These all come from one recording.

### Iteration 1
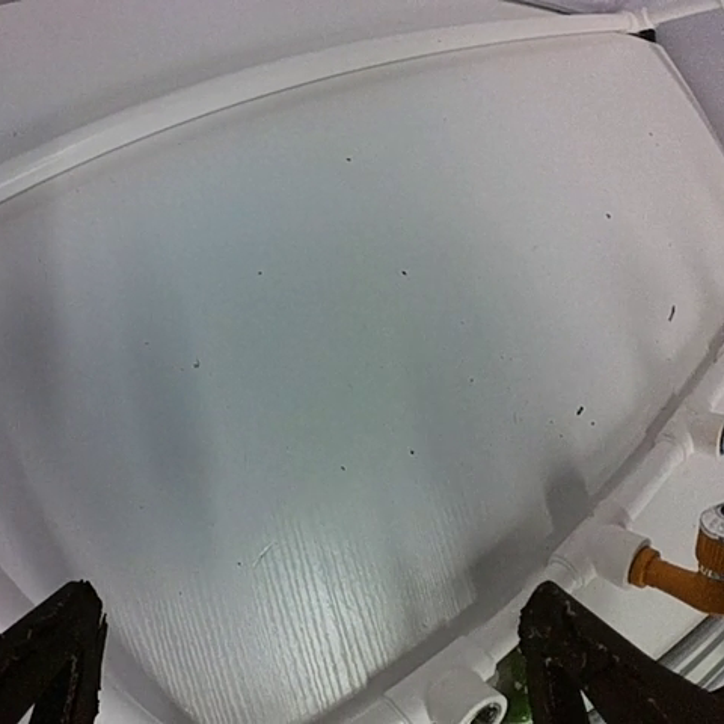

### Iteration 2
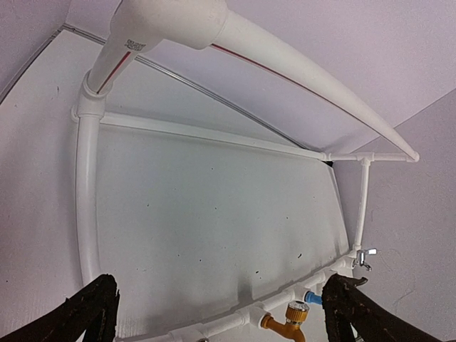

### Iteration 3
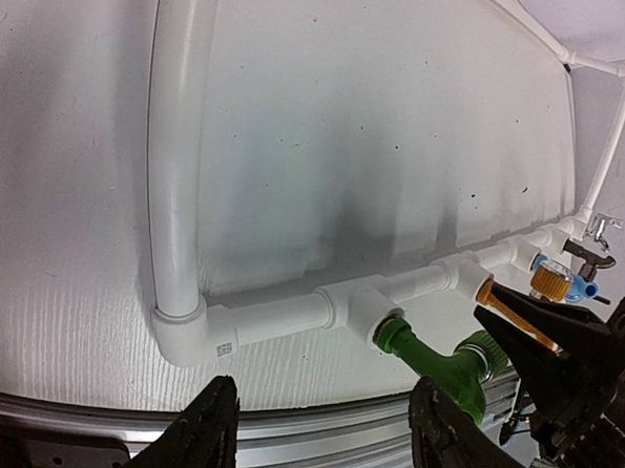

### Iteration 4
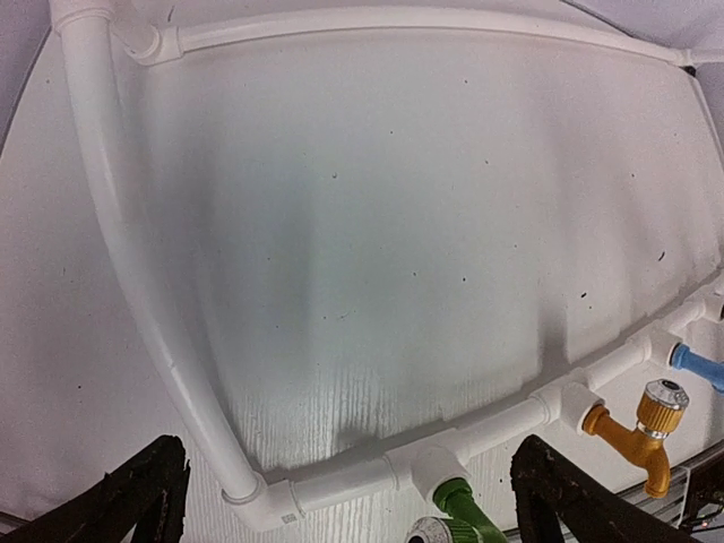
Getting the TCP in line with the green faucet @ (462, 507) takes 72 millimetres right and 150 millimetres down.
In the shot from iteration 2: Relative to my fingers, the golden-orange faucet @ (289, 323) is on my right.
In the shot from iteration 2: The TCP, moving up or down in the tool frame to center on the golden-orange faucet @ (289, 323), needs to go 307 millimetres down.
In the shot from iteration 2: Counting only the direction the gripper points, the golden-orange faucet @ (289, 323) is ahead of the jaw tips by 137 millimetres.
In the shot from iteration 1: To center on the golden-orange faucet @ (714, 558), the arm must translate right.
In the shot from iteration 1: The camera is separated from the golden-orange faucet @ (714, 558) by 209 millimetres.
